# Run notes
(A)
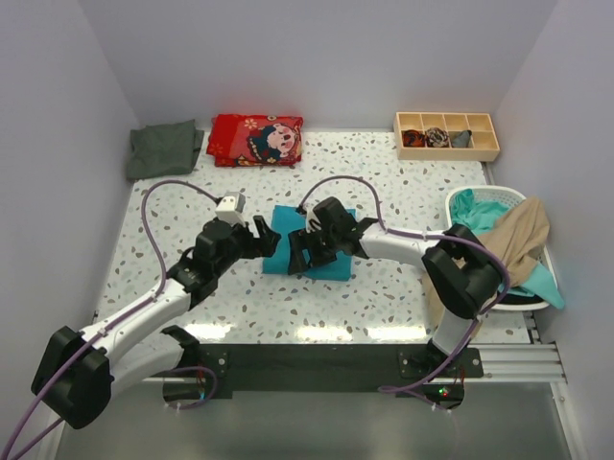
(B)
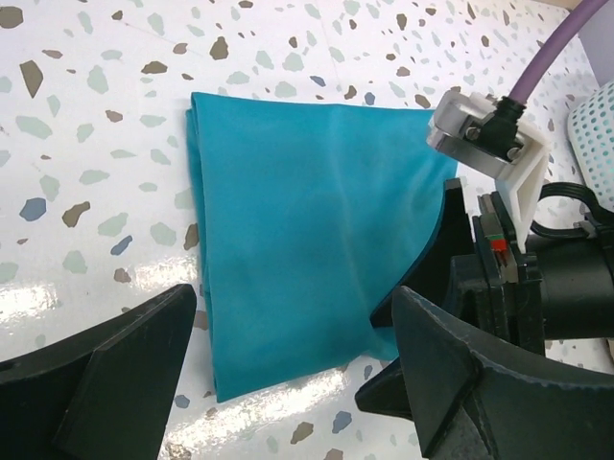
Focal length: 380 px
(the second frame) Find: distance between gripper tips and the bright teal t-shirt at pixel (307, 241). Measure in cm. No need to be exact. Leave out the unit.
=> 14
